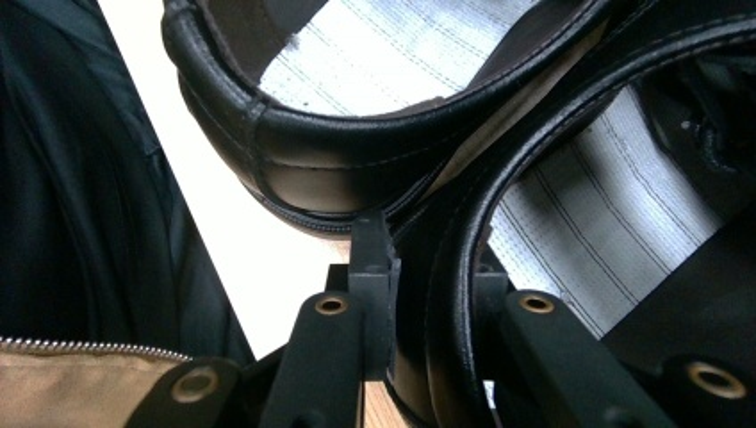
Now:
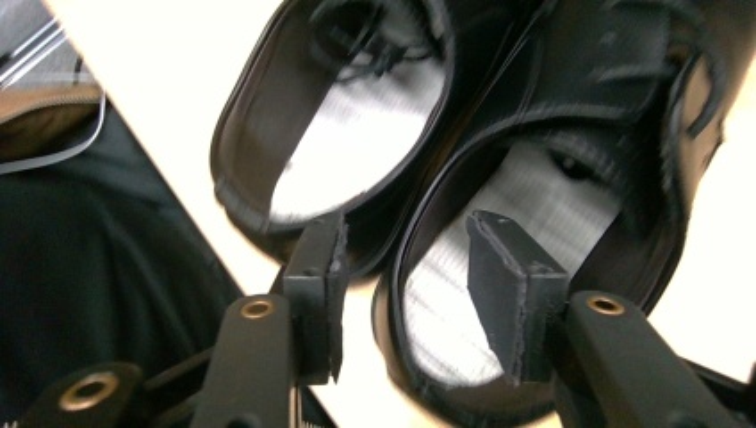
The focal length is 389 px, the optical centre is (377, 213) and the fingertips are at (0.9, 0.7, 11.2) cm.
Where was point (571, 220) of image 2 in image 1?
[647, 224]
